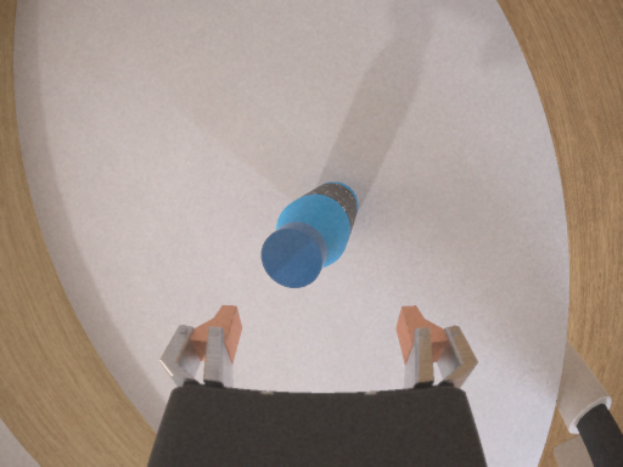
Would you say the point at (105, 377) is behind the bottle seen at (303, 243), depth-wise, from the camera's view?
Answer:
yes
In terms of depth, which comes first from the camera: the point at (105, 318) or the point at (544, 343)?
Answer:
the point at (544, 343)
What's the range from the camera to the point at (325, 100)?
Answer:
roughly 9.6 inches
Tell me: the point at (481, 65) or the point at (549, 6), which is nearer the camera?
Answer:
the point at (481, 65)
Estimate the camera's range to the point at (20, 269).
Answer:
roughly 13.5 inches
